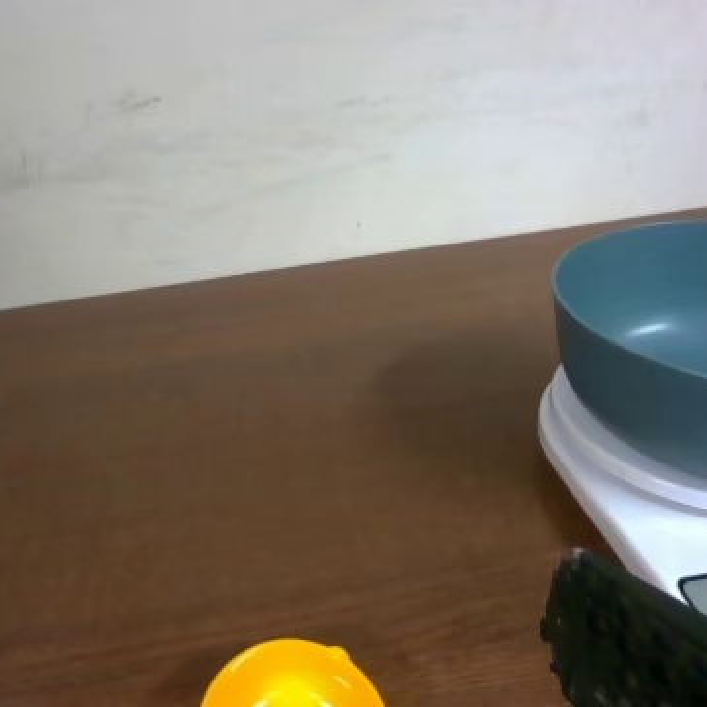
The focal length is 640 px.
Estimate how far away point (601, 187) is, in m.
0.612
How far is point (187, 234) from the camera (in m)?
0.603
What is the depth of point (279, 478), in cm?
36.5
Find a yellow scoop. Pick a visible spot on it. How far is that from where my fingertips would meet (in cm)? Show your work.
Where the fingertips would meet: at (257, 580), depth: about 9.5 cm
Yellow scoop: at (291, 674), depth: about 23.0 cm
Forward = object depth - fingertip depth = 23.0 - 9.5 = 13.5 cm
Right of the fingertips: about 1.1 cm
Down from the fingertips: about 8.2 cm
Distance = sqrt(forward^2 + right^2 + down^2) = sqrt(13.5^2 + 1.1^2 + 8.2^2) = 15.8 cm
